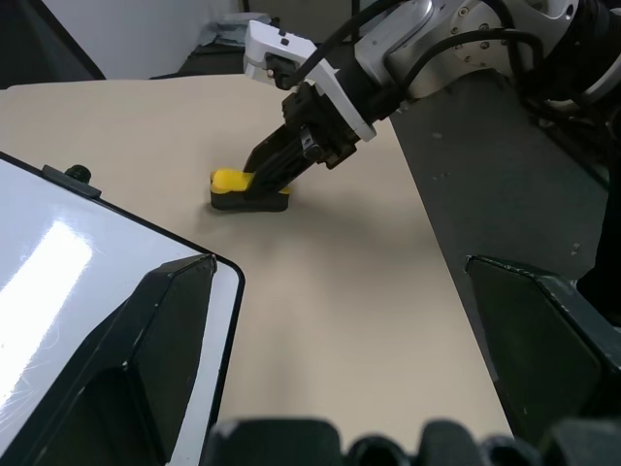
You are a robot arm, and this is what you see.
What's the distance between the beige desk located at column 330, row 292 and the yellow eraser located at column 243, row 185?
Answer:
Around 11.5 cm
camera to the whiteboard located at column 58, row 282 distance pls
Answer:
Around 18.8 cm
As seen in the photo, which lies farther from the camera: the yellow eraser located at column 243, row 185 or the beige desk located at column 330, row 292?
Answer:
The yellow eraser
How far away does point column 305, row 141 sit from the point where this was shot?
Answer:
Around 27.2 cm
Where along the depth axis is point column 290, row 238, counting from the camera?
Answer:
Around 31.1 cm
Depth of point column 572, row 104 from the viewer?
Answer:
Around 26.4 cm
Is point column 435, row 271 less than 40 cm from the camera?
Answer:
Yes
